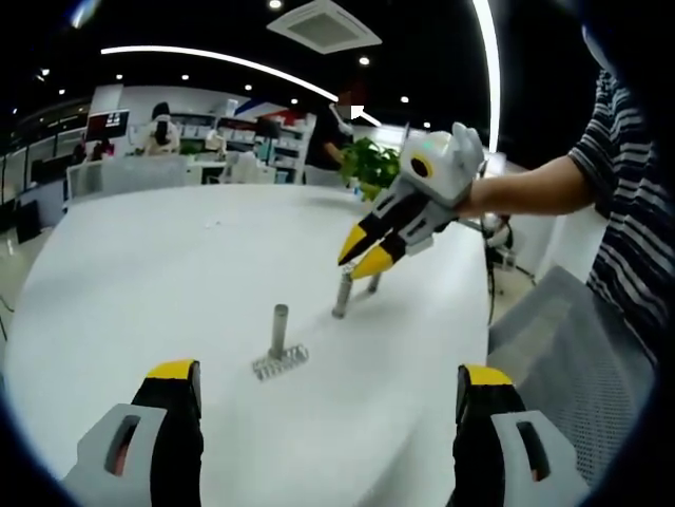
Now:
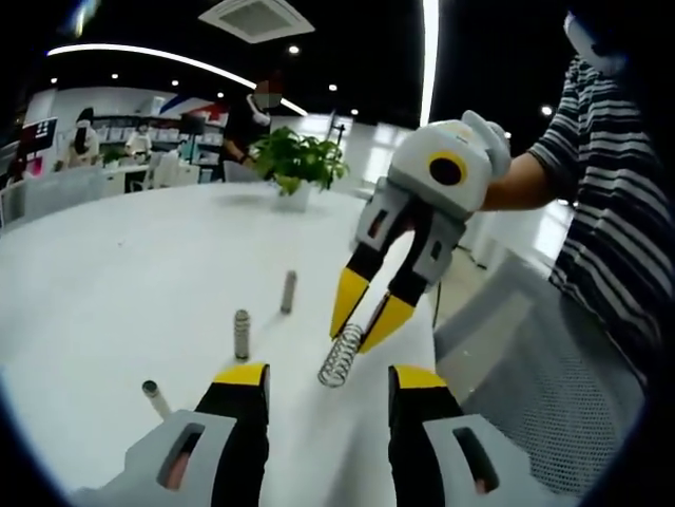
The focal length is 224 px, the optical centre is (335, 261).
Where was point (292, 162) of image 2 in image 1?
[374, 171]
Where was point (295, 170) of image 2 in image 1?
[377, 179]
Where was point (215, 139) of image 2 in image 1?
[291, 144]
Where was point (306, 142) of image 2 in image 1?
[386, 153]
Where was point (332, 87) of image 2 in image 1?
[404, 99]
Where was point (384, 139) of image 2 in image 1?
hidden
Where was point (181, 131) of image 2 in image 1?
[257, 133]
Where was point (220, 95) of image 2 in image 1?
[294, 101]
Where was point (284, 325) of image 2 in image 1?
[369, 300]
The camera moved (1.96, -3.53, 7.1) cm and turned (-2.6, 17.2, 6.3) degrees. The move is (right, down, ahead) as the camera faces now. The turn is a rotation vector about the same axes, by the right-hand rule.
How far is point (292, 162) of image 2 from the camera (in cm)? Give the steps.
In image 1: (374, 171)
Lens distortion: too large to triangulate
Depth by eye ≈ 76.8 cm
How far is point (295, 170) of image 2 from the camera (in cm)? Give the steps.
In image 1: (377, 179)
Lens distortion: too large to triangulate
Depth by eye ≈ 78.0 cm
